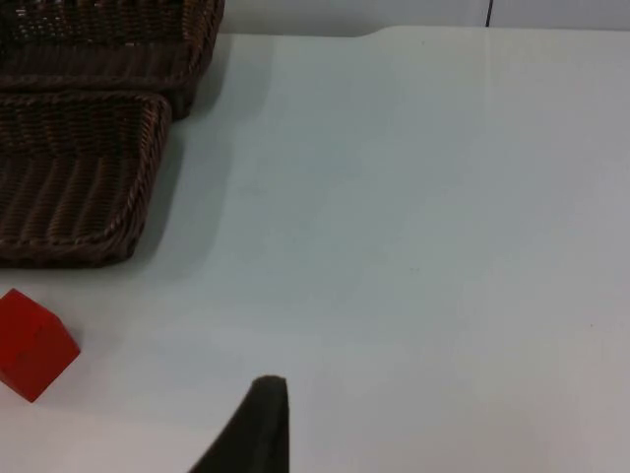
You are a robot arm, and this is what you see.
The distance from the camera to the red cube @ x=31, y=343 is 16.2 in.
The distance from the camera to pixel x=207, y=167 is 23.0 in.
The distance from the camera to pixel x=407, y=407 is 16.3 in.
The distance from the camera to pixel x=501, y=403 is 16.2 in.
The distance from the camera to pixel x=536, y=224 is 20.3 in.
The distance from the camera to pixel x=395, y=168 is 22.4 in.
